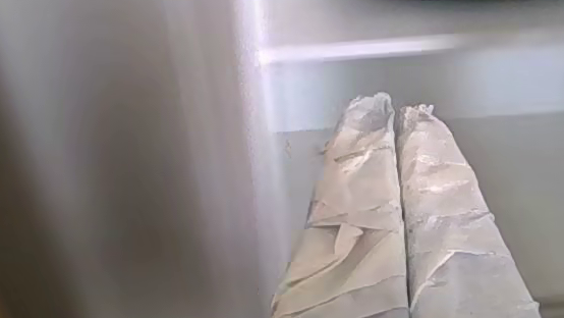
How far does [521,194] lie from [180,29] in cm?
76.0

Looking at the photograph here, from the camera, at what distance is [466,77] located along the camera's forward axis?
3.942 ft

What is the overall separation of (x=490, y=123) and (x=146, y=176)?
82.5 cm

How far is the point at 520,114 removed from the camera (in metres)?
1.249

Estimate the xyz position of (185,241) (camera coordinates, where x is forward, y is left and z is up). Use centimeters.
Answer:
(65.0, 9.0, -7.9)

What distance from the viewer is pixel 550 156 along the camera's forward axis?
3.783ft

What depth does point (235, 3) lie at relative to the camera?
1.707ft

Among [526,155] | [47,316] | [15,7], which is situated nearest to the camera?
[15,7]

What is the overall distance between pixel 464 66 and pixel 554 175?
0.248m

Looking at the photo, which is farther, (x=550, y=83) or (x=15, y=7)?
(x=550, y=83)

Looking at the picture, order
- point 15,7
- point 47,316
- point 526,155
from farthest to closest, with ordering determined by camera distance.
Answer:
1. point 526,155
2. point 47,316
3. point 15,7

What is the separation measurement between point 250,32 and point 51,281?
310 mm

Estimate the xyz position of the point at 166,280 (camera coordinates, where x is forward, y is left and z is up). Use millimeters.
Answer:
(674, 113, -121)

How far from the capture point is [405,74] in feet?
3.906

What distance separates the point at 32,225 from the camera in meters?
0.604

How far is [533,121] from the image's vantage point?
123.2 centimetres

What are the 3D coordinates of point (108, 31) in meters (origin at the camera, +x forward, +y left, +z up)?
(0.507, 0.128, 0.096)

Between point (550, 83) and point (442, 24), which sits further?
point (550, 83)

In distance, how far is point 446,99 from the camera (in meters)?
1.220

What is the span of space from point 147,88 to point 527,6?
41.6 centimetres

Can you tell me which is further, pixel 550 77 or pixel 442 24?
pixel 550 77

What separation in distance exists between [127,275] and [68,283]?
0.055m

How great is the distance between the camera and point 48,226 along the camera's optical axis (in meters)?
0.608
